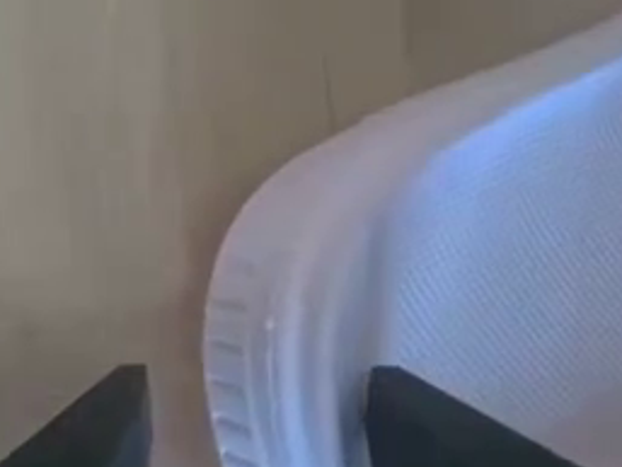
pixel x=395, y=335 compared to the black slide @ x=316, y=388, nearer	not visible
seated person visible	false
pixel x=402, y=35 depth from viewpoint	14.2cm
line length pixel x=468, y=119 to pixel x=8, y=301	8.0cm
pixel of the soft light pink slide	x=591, y=252
